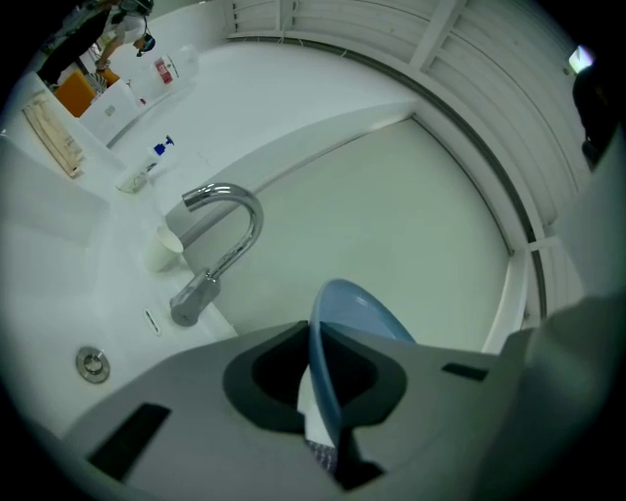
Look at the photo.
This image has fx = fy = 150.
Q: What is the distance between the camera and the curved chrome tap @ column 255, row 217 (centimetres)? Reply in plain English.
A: The z-distance from the camera to the curved chrome tap @ column 255, row 217 is 22.2 centimetres.
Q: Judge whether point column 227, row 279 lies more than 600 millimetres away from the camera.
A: No
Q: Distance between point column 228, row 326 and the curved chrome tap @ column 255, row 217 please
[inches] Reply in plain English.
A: The direct distance between point column 228, row 326 and the curved chrome tap @ column 255, row 217 works out to 9.9 inches.
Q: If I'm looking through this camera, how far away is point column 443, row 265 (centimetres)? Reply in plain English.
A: Looking through the camera, point column 443, row 265 is about 54.9 centimetres away.
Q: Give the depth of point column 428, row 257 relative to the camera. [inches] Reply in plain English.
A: The distance from the camera to point column 428, row 257 is 21.4 inches.
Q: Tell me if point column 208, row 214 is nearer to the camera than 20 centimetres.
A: No
